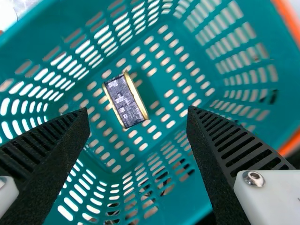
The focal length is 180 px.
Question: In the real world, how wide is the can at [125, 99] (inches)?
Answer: 2.0 in

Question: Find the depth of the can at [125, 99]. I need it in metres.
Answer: 0.321 m

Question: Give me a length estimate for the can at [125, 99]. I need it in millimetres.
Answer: 92 mm

